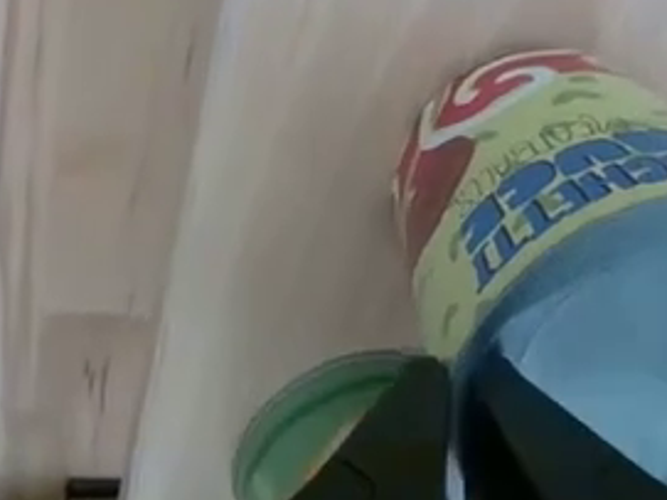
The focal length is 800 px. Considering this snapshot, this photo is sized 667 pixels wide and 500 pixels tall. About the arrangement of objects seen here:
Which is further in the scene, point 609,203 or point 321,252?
point 321,252

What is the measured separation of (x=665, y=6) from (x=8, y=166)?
0.233 metres

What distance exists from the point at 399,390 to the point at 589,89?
75 millimetres

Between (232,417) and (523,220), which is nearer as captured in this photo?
(523,220)

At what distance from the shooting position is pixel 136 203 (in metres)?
0.323

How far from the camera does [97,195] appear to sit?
31.7 cm

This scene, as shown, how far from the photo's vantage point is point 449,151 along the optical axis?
0.145m

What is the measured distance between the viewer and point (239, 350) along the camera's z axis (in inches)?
7.43

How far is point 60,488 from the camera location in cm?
37.9

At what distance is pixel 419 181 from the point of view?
0.150m

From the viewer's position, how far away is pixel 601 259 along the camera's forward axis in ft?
0.335

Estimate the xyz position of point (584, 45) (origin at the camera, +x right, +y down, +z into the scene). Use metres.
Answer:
(0.056, -0.046, 0.176)

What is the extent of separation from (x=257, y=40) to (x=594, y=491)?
4.45 inches

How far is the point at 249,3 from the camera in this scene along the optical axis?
151mm

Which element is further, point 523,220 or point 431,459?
point 523,220

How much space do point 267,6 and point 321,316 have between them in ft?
0.241

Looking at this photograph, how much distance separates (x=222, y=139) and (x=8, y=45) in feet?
0.516

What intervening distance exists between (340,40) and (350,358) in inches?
3.09

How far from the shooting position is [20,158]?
30.1 cm

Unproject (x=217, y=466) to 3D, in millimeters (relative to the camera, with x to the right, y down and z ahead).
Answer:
(-29, 55, 204)

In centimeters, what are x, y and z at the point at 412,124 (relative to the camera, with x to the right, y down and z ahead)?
(1.7, -2.7, 17.3)

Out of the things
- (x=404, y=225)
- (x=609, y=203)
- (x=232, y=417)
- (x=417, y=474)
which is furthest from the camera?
(x=232, y=417)

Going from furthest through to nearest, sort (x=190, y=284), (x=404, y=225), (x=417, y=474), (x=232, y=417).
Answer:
(x=232, y=417) > (x=190, y=284) > (x=404, y=225) > (x=417, y=474)
